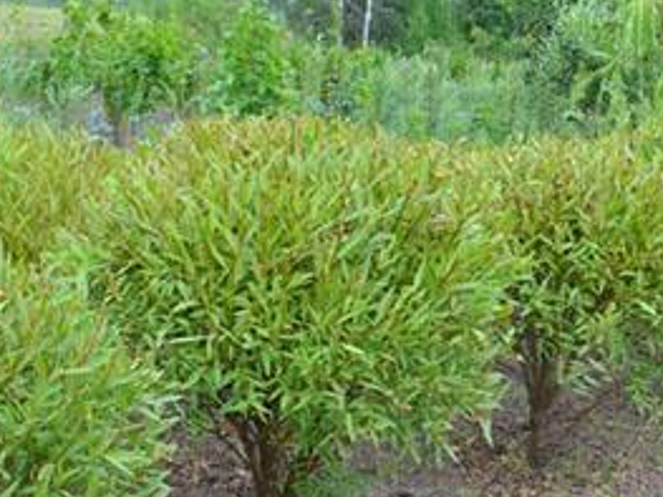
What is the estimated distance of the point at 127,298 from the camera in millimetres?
3128

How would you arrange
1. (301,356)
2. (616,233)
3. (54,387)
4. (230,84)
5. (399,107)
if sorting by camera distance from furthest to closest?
(399,107) > (230,84) > (616,233) > (301,356) > (54,387)

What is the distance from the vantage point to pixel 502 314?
3.44 m

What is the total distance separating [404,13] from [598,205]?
32102 millimetres

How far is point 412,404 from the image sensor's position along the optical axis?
125 inches

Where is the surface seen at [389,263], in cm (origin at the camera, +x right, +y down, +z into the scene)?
(14, 4, 308)

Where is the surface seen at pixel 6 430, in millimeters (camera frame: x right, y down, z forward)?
(-587, 329, 2360)

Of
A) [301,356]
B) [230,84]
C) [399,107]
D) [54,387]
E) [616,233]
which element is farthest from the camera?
[399,107]

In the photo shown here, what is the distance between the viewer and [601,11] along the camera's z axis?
26.7ft

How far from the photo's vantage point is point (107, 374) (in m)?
2.49

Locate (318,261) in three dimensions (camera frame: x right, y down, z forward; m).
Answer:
(-0.03, 0.03, 2.99)

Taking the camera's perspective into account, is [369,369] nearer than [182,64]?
Yes

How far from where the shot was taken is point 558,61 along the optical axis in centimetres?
1026

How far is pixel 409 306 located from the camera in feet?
10.0

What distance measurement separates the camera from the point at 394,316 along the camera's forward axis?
3.00 meters

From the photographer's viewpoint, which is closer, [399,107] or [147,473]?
[147,473]

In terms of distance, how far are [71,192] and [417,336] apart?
148 cm

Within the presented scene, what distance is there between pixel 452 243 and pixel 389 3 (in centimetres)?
3302

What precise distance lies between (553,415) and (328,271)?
1.76 metres

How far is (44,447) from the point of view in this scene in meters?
2.40

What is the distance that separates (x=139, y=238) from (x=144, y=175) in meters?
0.18

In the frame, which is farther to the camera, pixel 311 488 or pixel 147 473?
pixel 311 488

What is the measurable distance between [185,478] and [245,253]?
1.20 metres
